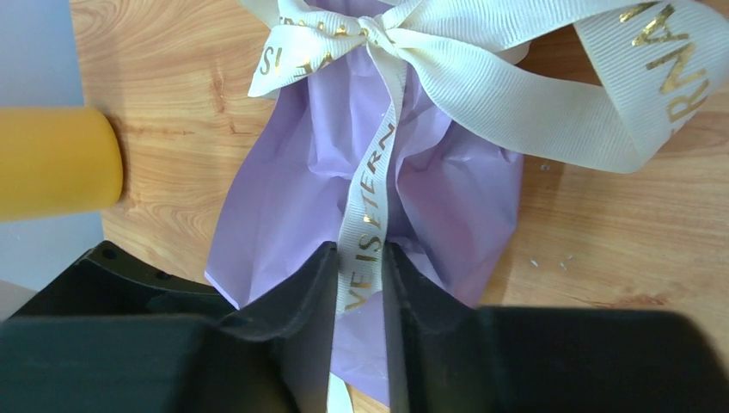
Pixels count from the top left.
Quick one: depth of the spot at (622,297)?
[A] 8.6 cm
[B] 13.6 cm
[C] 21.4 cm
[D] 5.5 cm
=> B
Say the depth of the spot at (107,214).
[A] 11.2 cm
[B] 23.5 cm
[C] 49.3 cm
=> C
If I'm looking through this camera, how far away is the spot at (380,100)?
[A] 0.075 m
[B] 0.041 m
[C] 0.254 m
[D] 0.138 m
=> D
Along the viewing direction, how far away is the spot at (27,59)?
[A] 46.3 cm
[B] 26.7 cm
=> A
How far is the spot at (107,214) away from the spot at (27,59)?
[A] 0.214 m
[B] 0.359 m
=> A
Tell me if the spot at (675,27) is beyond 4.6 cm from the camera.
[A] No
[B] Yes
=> B
